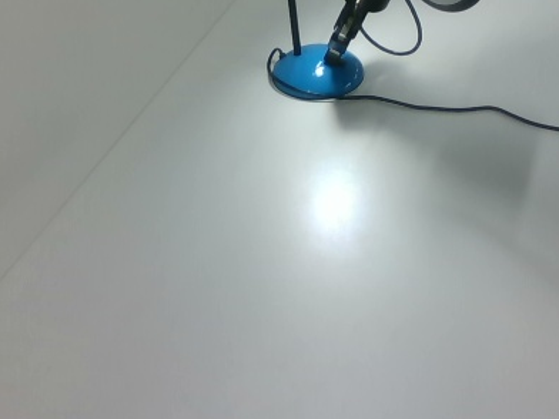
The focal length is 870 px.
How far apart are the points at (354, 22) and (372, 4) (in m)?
0.036
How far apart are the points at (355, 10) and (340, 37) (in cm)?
4.2
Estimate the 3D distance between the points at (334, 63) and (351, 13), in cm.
11.4
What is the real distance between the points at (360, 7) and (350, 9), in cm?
1.5
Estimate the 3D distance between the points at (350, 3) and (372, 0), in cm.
3.2
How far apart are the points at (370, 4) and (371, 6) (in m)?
0.003
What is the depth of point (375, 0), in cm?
115.1
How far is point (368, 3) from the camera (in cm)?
115.4
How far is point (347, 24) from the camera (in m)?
1.181
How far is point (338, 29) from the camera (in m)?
1.225
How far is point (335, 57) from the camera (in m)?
1.259
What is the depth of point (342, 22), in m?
1.181
